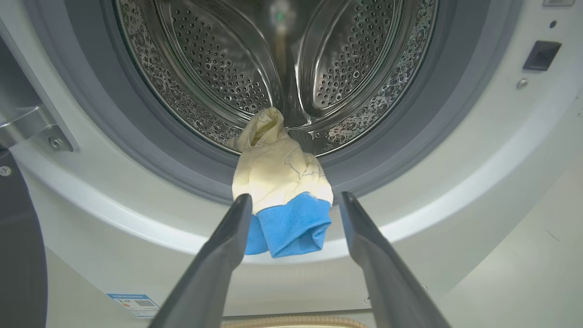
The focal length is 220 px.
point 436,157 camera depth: 18 cm.
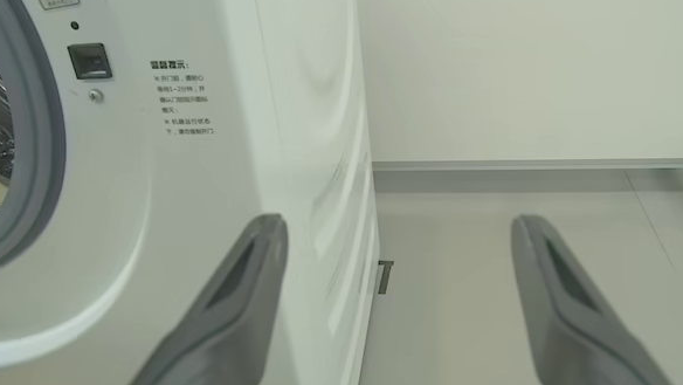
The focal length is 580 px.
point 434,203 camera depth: 111 cm.
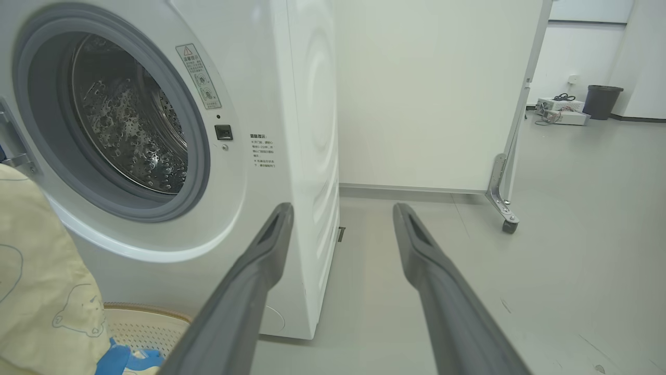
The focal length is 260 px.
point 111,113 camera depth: 48 cm.
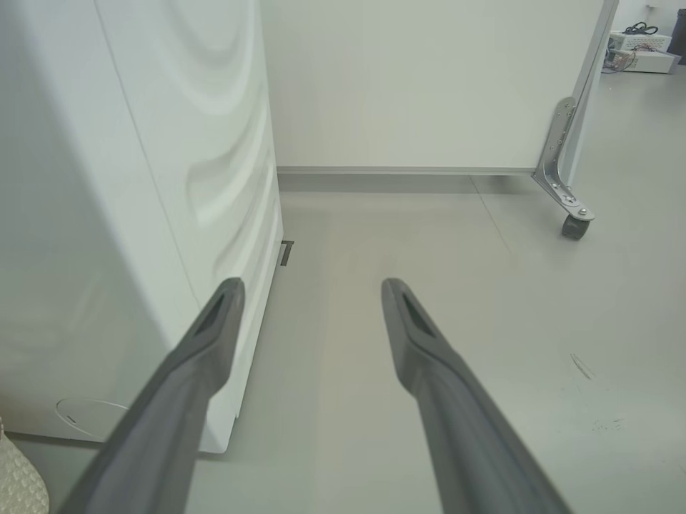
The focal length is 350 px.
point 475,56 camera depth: 72 cm.
